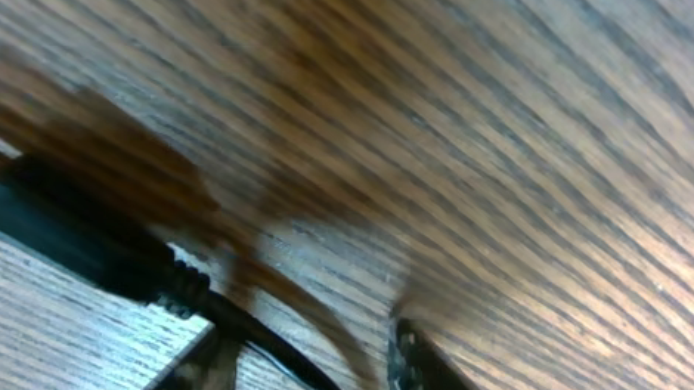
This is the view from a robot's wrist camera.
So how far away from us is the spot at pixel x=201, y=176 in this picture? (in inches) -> 3.0
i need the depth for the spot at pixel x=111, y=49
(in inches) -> 2.6
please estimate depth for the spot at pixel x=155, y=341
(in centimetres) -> 9.5
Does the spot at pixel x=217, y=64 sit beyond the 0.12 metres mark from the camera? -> No
